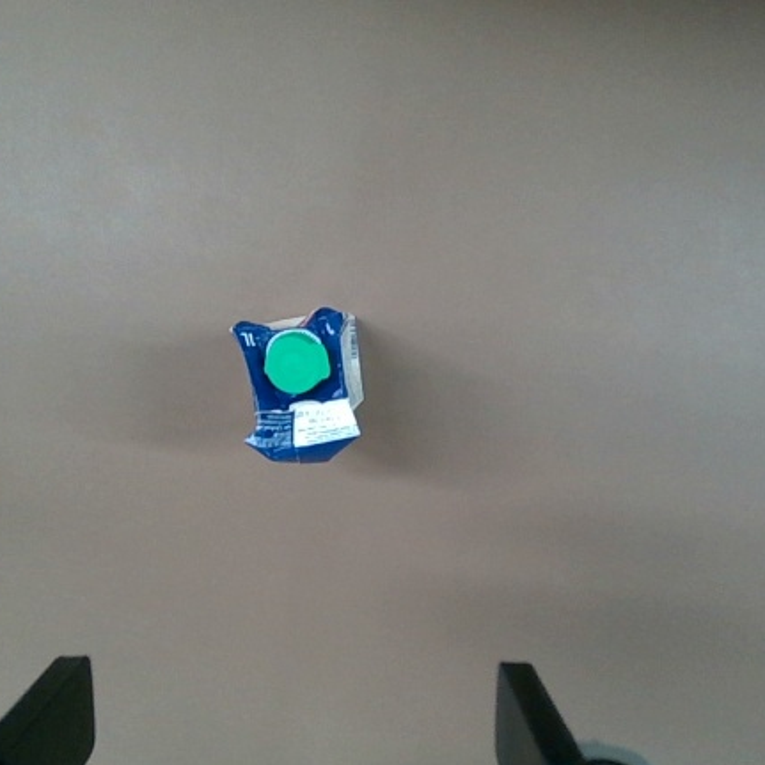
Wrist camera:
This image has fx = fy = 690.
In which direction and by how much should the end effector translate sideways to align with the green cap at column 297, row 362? left 1.3 cm
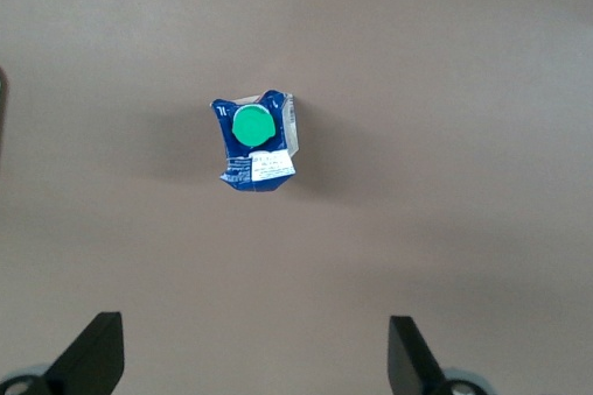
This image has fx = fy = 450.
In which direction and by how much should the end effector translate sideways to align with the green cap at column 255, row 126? left 1.5 cm
